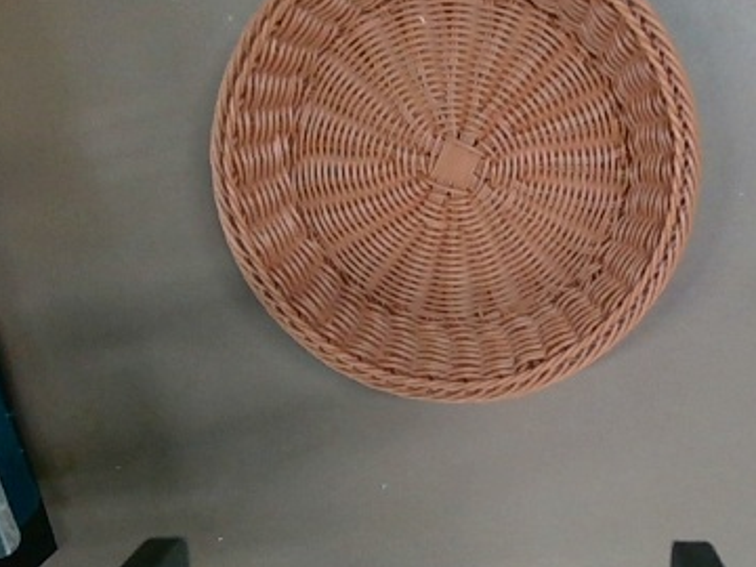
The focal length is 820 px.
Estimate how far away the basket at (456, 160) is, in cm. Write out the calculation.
Physical span: about 29.1 cm
Opposite edges: (213, 155), (698, 155)
Apparent span = 698 - 213 = 485 px
Depth = focal length * physical span / apparent span = 820 * 29.1 / 485 = 49.2 cm
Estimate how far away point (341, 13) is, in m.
0.497
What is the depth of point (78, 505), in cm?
61.5
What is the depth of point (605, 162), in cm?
52.4
